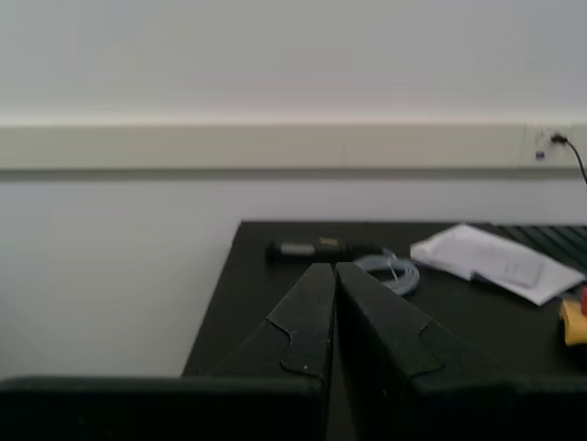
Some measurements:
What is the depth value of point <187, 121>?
108.4 centimeters

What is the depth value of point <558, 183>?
115.8 centimeters

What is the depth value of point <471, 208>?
118.3 centimeters

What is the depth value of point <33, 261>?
122.4 centimeters

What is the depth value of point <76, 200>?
116.1 centimeters

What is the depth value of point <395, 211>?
118.5 centimeters

